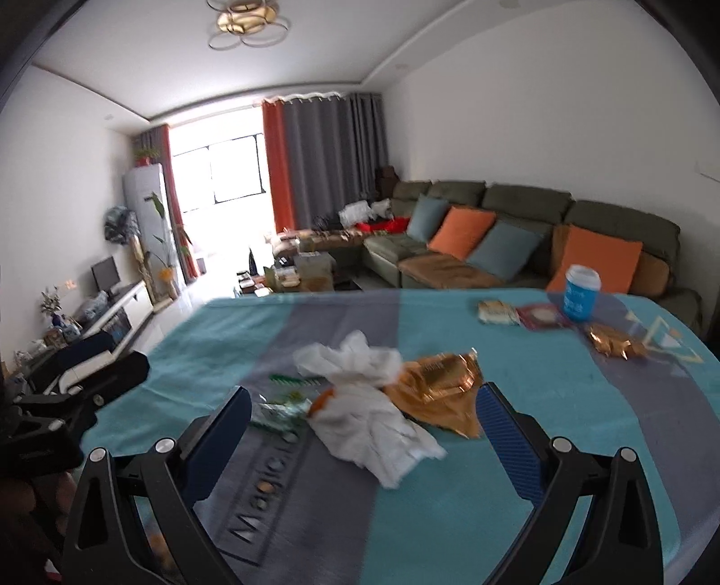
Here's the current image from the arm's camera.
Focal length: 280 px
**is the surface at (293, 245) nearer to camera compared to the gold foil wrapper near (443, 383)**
No.

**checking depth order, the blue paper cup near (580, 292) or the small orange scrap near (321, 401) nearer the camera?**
small orange scrap

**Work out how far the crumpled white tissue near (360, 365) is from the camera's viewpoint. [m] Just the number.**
0.244

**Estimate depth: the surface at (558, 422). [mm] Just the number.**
185

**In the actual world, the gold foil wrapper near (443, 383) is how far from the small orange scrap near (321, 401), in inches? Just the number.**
4.3

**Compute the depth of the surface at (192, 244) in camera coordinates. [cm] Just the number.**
317.0

